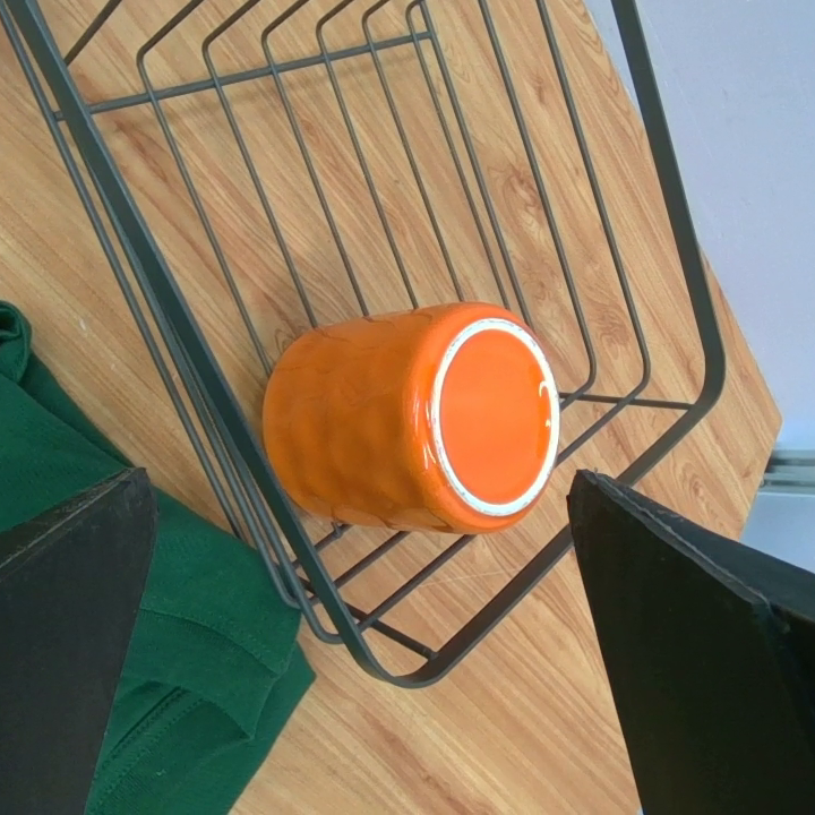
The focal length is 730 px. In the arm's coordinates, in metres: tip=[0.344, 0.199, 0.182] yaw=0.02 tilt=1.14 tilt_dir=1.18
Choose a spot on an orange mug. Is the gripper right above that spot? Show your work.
Orange mug: at (385, 417)
Spot straight below the gripper: (89, 486)
Error right in the image ≈ 0.062 m
Error up in the image ≈ 0.022 m
Image right, in the arm's axes = (cos(yaw), sin(yaw)) = (cos(0.02), sin(0.02)) = (1.000, 0.020)
Image up, in the arm's axes = (-sin(yaw), cos(yaw)) = (-0.020, 1.000)
Move = error right · image right + error up · image up = 0.062 · (1.000, 0.020) + 0.022 · (-0.020, 1.000) = (0.062, 0.023) m
Goal = tip + move = (0.344, 0.199) + (0.062, 0.023) = (0.406, 0.222) m
Distance to move = √(0.062² + 0.023²) = 0.066 m
Lined up (within 0.02 m)? 0.066 ≥ 0.02, so no
